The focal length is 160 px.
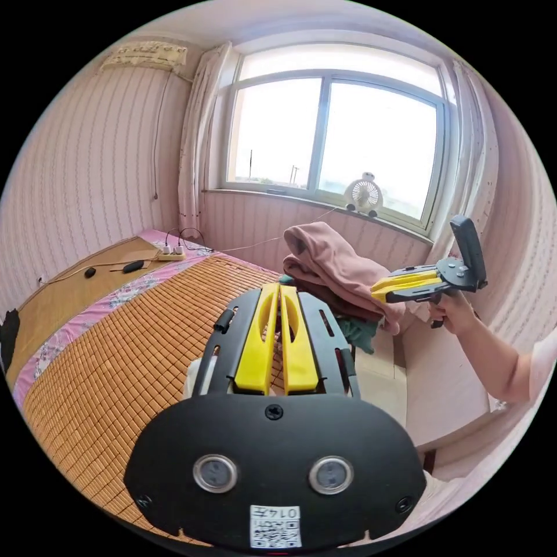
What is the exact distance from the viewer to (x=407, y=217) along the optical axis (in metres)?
0.97

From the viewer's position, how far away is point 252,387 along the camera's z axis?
5.9 cm

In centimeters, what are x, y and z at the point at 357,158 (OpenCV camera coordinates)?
(57.7, -95.6, 94.5)

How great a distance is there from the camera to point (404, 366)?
1.04 metres

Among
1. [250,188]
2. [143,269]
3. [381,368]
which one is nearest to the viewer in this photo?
[143,269]

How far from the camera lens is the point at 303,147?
106.8 cm

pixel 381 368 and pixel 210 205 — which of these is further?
pixel 210 205

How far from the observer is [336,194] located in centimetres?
112.5

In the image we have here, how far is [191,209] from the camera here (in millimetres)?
1429

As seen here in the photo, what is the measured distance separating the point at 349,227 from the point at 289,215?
470 millimetres

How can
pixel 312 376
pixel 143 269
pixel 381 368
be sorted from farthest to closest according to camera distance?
pixel 381 368
pixel 143 269
pixel 312 376

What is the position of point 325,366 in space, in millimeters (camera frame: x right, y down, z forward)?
(20, 36, 66)

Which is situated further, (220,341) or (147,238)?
(147,238)

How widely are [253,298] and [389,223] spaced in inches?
47.70

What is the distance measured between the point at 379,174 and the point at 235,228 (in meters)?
1.33

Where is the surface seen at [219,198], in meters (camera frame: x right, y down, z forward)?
(-0.611, -0.844, 1.414)

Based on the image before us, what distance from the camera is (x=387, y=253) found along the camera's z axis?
1032 millimetres

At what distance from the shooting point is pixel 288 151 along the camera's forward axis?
3.749 ft

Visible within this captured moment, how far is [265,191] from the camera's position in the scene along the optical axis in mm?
1334

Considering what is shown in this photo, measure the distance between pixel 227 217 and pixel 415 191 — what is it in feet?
5.43

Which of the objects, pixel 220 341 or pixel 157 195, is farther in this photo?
pixel 157 195

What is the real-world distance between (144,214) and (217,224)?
0.81 m

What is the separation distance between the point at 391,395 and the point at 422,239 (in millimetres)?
1107
